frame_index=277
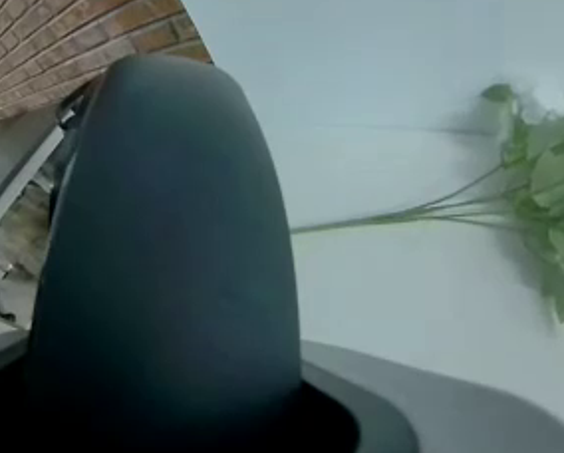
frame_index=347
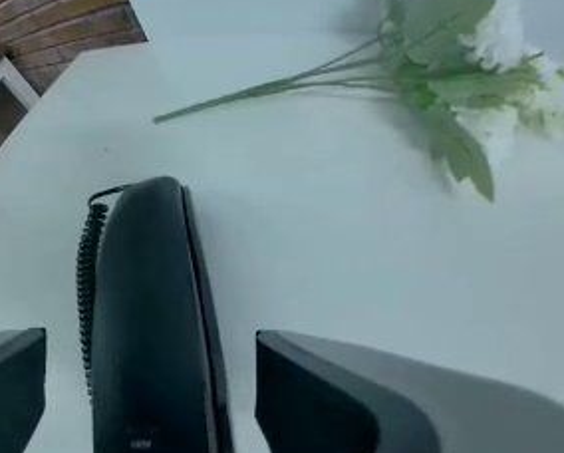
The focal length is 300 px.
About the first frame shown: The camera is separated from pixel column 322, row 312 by 27.7 cm.
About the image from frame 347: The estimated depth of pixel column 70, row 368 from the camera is 16.8 cm.
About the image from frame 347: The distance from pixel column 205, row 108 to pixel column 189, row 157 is 6.7 cm.
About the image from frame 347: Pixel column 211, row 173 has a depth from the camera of 25.2 cm.
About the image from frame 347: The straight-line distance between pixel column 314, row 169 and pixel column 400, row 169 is 6.5 cm.
